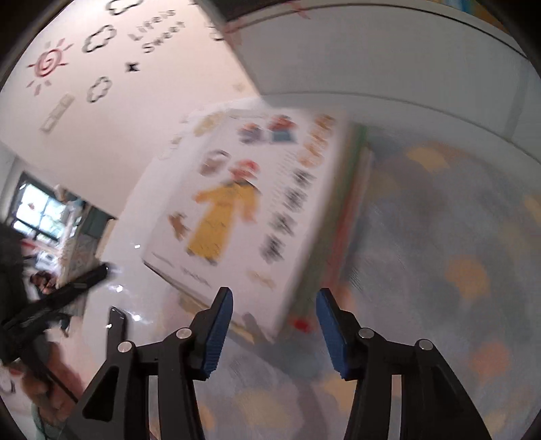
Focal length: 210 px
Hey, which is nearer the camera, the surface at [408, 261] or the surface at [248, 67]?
I'd say the surface at [408, 261].
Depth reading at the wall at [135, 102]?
Around 91.2 cm.
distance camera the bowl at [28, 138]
I can't spot any bowl.
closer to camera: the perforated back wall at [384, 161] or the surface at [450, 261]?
The camera can't see the perforated back wall from here.
